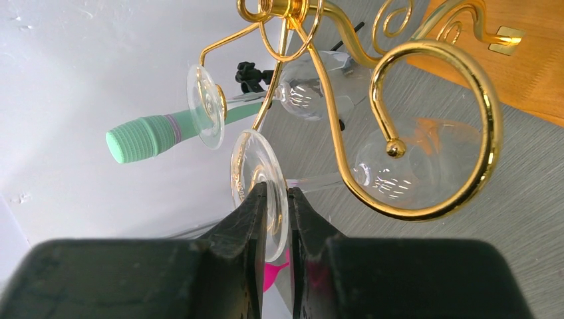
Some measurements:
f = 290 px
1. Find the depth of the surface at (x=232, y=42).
about 0.605 m
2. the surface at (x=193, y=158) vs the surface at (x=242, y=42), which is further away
the surface at (x=193, y=158)
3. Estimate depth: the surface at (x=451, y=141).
about 0.396 m
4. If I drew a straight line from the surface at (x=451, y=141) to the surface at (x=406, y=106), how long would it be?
about 0.086 m
